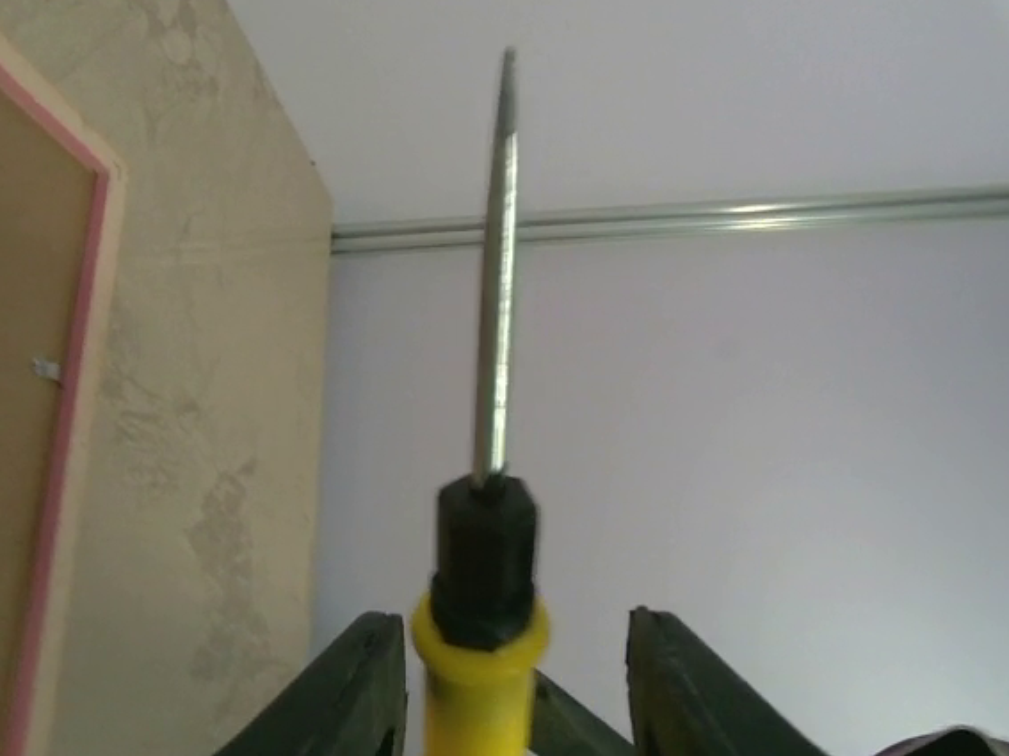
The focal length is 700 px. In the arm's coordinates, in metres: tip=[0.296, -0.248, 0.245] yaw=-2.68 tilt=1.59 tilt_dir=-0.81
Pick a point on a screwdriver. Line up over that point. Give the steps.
Screwdriver: pixel (479, 625)
Spot straight below the gripper: (517, 652)
Offset right in the image ≈ -0.008 m
Offset up in the image ≈ -0.008 m (measured parallel to the ground, though from here the point appears above the landing spot)
Image right, in the arm's axes = (cos(yaw), sin(yaw)) = (cos(-2.68), sin(-2.68)) = (-0.895, -0.445)
Image up, in the arm's axes = (-sin(yaw), cos(yaw)) = (0.445, -0.895)
Move = offset right × image right + offset up × image up = -0.008 × (-0.895, -0.445) + (-0.008) × (0.445, -0.895) = (0.004, 0.011) m
Target = tip + move = (0.296, -0.248) + (0.004, 0.011) = (0.300, -0.237) m
Distance to move = √(0.004² + 0.011²) = 0.012 m
Lined up before the move (within 0.02 m)? 0.012 < 0.02, so yes
